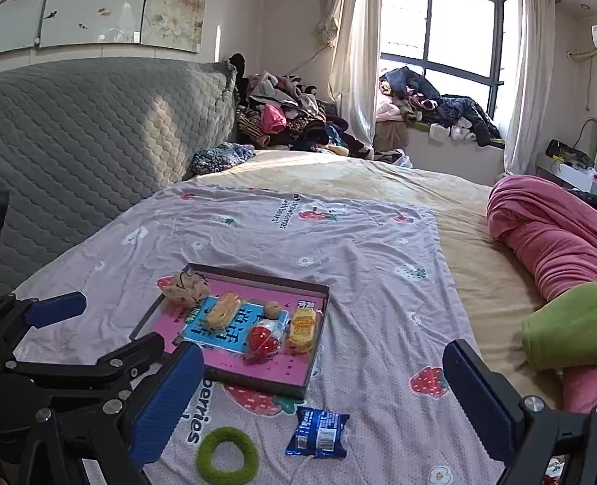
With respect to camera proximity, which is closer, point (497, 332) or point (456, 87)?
point (497, 332)

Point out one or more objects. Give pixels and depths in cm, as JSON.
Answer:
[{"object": "blue snack packet", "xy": [319, 432], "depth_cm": 29.6}, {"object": "pink quilt", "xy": [565, 260], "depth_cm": 45.9}]

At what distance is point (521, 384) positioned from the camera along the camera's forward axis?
1.122ft

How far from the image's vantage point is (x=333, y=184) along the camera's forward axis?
3.940 ft

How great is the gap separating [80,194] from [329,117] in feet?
6.392

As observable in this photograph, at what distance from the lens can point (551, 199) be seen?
1.942ft

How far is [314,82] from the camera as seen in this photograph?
2395 mm

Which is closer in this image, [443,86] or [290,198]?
[290,198]

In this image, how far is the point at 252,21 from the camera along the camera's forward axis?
212.6 cm

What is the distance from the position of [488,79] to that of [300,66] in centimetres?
223.1

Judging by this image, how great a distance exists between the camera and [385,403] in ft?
1.136

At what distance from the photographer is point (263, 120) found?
1779 mm

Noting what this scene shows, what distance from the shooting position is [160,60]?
3.819ft

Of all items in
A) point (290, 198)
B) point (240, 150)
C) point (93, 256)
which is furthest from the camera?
point (240, 150)

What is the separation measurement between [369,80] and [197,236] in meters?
2.253

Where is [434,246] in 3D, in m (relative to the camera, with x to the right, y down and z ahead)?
(0.364, 0.007, 0.718)

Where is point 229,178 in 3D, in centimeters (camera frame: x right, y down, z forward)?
(-30.5, -28.0, 122.9)

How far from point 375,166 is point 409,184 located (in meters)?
0.301
